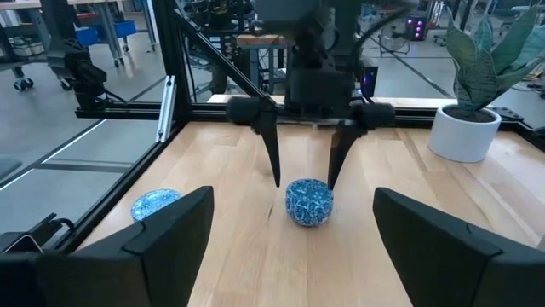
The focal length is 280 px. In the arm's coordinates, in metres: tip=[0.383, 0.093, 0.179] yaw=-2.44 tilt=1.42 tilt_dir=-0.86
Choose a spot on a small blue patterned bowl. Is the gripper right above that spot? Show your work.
Small blue patterned bowl: pixel (308, 202)
Where the gripper would land: below the image
Gap right in the image ≈ 0.027 m
Gap up in the image ≈ 0.183 m
Image right, in the arm's axes = (cos(yaw), sin(yaw)) = (cos(-2.44), sin(-2.44)) = (-0.764, -0.645)
Image up, in the arm's axes = (-sin(yaw), cos(yaw)) = (0.645, -0.764)
Move = gap right · image right + gap up · image up = 0.027 · (-0.764, -0.645) + 0.183 · (0.645, -0.764) = (0.097, -0.157) m
New position = tip + move = (0.383, 0.093) + (0.097, -0.157) = (0.480, -0.064) m
Distance to move = √(0.097² + (-0.157)²) = 0.185 m
Lined up (within 0.02 m)? 0.185 ≥ 0.02, so no
